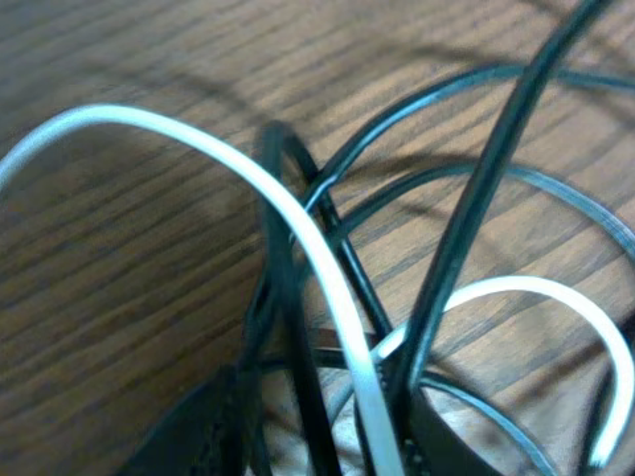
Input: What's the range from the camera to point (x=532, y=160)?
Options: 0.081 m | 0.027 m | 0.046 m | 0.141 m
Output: 0.141 m
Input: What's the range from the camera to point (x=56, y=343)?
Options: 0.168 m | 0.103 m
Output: 0.103 m
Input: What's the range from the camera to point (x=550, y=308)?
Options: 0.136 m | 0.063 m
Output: 0.136 m
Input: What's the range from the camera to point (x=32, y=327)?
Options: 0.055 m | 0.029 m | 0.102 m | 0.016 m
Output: 0.102 m
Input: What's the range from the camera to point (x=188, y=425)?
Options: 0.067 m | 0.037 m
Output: 0.067 m
